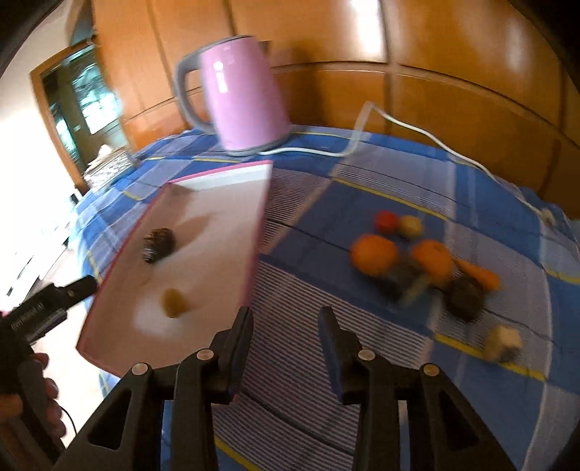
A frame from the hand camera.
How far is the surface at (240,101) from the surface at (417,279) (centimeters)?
Roughly 38.2 cm
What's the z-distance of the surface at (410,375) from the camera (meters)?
Roughly 0.061 m
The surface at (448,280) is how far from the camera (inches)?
Roughly 6.2 in
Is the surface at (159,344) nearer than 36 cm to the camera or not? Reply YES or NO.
YES
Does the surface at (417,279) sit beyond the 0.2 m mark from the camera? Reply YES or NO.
NO
